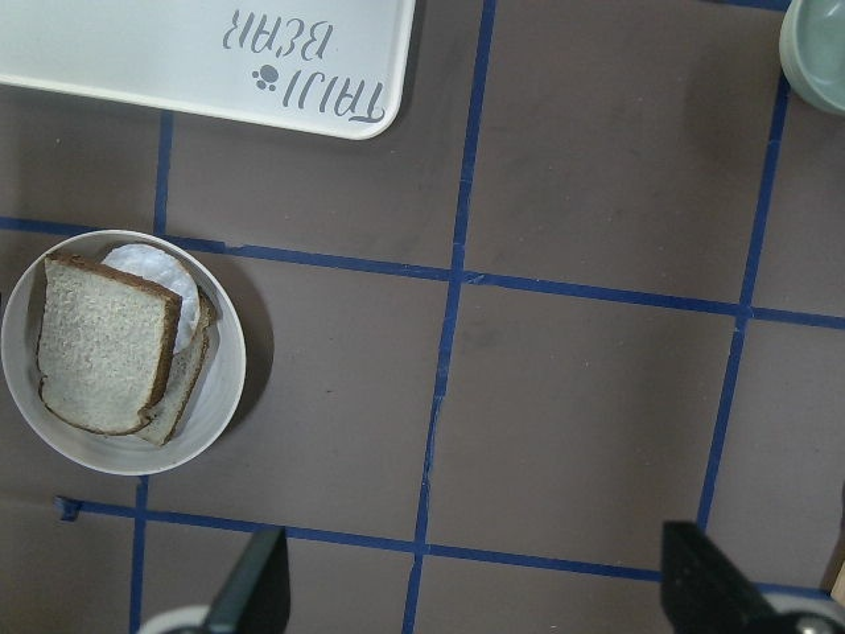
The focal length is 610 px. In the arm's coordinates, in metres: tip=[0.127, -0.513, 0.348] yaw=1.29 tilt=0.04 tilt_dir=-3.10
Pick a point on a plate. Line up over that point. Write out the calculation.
Plate: at (226, 398)
Going straight down, the gripper lands at: (447, 357)
Gap right in the image ~ -0.180 m
Gap up in the image ~ -0.027 m
Image right, in the arm's axes = (cos(yaw), sin(yaw)) = (cos(1.29), sin(1.29)) = (0.277, 0.961)
Image up, in the arm's axes = (-sin(yaw), cos(yaw)) = (-0.961, 0.277)
Move = gap right * image right + gap up * image up = -0.180 * (0.277, 0.961) + (-0.027) * (-0.961, 0.277) = (-0.024, -0.180) m
Goal = tip + move = (0.127, -0.513) + (-0.024, -0.180) = (0.103, -0.693) m
Length of the move = sqrt((-0.024)**2 + (-0.180)**2) = 0.182 m
Lined up already (within 0.02 m)? 0.182 >= 0.02, so no
